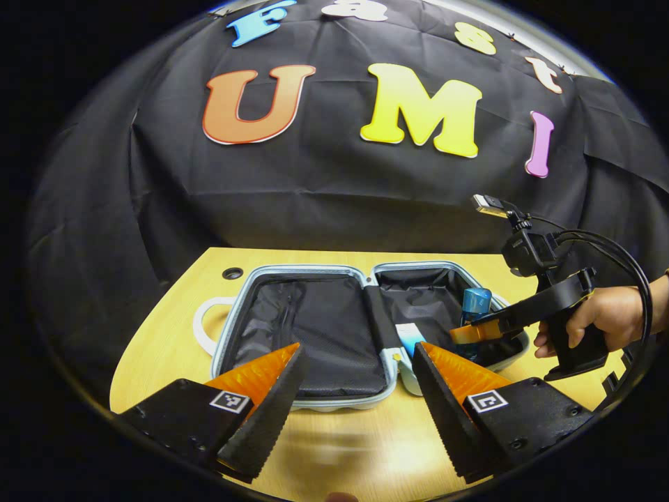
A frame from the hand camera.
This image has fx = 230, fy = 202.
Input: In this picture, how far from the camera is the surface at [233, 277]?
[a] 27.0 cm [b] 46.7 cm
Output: b
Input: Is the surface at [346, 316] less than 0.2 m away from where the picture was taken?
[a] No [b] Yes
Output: a
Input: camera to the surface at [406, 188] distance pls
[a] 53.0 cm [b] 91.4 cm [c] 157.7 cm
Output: a
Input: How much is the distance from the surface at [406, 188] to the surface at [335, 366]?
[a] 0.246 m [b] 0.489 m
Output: b
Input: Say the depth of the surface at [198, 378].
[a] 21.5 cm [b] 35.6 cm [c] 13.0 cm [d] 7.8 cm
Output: a
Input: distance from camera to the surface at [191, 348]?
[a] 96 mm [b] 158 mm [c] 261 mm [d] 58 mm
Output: c
